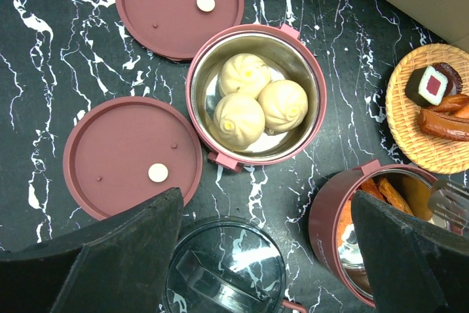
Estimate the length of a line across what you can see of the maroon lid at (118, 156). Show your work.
True span ≈ 14.3 cm
Endpoints: (63, 167), (199, 141)
Apparent span = sqrt((199 - 63)^2 + (167 - 141)^2) = 138 px
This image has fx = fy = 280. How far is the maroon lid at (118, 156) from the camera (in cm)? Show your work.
Depth = focal length * true span / apparent span = 280 * 14.3 / 138 = 29.0 cm
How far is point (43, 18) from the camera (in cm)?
30.8
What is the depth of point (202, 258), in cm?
33.0
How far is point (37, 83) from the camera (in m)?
0.304
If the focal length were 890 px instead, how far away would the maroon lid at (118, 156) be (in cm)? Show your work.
Depth = focal length * true span / apparent span = 890 * 14.3 / 138 = 92.2 cm
